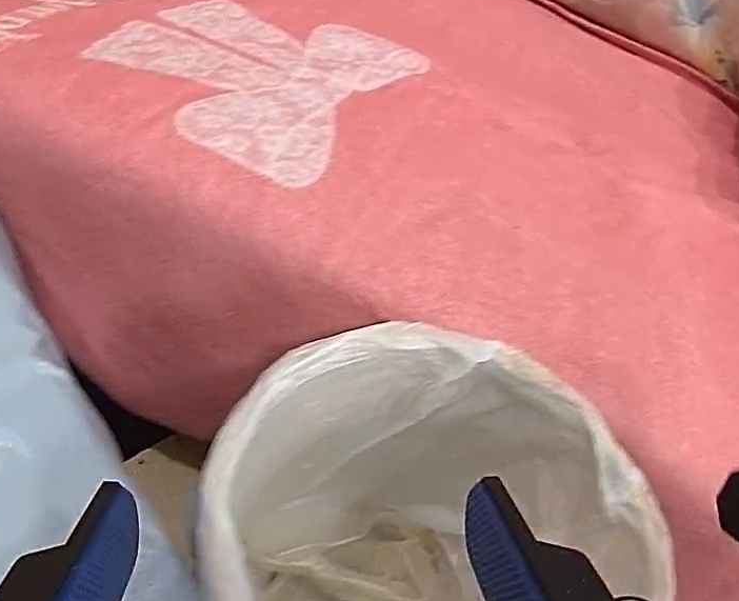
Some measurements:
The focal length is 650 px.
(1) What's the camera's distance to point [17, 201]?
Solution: 42 cm.
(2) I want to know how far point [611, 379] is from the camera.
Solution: 38 cm.
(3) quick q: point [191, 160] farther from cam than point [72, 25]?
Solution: No.
